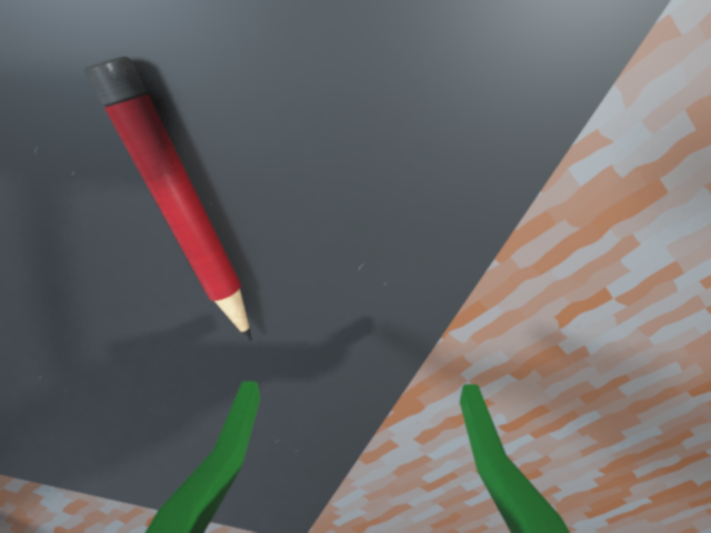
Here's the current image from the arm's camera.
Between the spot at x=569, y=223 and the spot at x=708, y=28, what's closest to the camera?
The spot at x=708, y=28, I think.
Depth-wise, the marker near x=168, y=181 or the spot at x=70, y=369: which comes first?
I'd say the marker near x=168, y=181.
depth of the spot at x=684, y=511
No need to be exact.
Around 31 cm.
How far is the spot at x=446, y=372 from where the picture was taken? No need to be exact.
Maybe 24 cm.
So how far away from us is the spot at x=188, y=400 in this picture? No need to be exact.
It's about 26 cm away.
